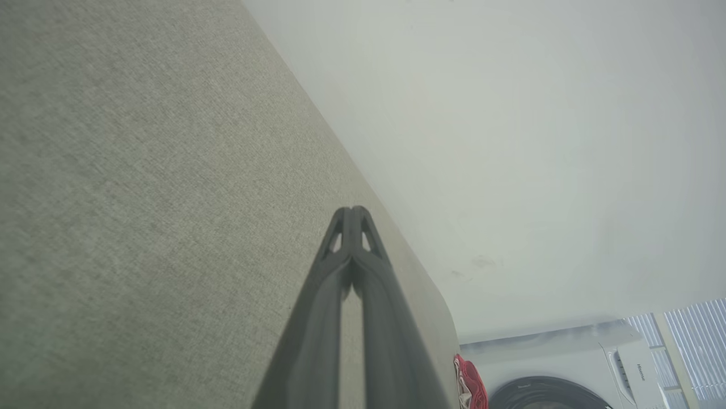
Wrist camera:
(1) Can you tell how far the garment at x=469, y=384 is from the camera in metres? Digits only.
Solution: 0.542
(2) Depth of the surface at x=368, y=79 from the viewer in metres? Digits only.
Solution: 0.586
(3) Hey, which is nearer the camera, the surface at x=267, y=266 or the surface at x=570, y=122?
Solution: surface at x=267, y=266
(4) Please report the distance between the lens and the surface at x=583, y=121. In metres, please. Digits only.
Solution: 0.593
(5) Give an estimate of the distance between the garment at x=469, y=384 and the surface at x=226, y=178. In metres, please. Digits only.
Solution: 0.606
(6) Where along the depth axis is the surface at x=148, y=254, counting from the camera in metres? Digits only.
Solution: 0.145
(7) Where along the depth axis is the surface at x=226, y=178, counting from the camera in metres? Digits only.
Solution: 0.203
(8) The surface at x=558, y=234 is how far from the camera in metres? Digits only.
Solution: 0.797
